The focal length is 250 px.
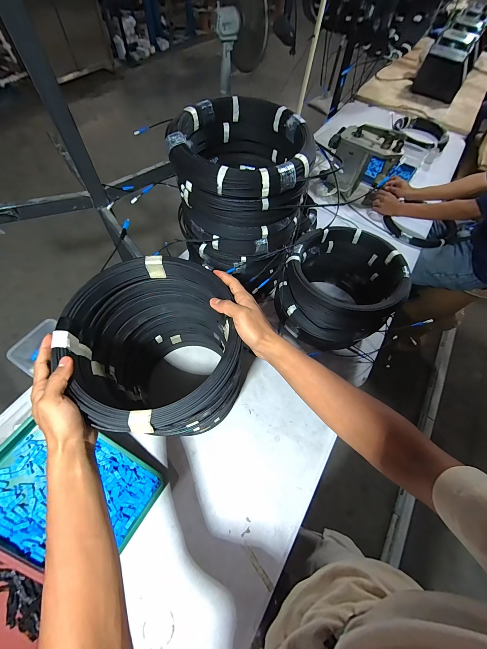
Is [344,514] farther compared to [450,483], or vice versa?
[344,514]

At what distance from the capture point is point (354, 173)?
107.3 cm

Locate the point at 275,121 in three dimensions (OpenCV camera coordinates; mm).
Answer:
(75, -475, 592)

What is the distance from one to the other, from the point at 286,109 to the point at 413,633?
2.709 ft

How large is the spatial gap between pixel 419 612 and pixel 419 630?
1.6 centimetres

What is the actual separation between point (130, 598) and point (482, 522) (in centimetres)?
62.2

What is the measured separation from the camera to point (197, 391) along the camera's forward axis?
12.78 inches

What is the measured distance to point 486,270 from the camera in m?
1.04

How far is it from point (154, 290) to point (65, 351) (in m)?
0.18

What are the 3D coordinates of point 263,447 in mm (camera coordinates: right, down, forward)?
(51, 316, 649)

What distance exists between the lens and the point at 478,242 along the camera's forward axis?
99.8 cm

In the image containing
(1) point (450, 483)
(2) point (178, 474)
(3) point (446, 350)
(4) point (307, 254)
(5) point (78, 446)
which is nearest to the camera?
(1) point (450, 483)

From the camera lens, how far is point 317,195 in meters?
1.17

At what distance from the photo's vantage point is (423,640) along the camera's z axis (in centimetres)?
21.5

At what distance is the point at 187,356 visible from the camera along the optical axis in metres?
0.75

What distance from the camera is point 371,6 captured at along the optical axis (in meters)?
1.07

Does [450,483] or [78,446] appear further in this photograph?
[78,446]

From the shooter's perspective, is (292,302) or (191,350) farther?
(191,350)

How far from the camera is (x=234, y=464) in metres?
0.63

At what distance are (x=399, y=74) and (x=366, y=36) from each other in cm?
102.0

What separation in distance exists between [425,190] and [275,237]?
0.98 metres

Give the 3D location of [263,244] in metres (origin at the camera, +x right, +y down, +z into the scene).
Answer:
(0.049, -0.193, 0.609)

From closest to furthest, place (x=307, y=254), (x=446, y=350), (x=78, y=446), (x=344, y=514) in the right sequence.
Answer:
(x=78, y=446)
(x=307, y=254)
(x=344, y=514)
(x=446, y=350)
